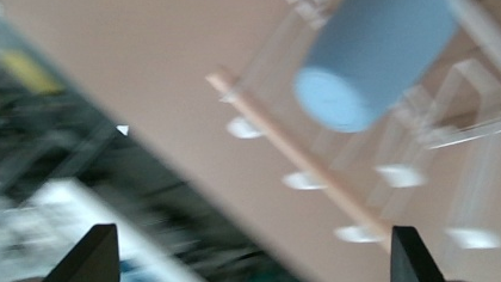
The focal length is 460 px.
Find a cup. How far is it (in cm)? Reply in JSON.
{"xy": [376, 44], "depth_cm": 26.5}
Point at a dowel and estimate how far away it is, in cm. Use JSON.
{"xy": [298, 155], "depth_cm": 30.9}
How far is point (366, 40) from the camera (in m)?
0.266
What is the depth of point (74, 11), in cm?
71.4
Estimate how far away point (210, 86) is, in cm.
67.0
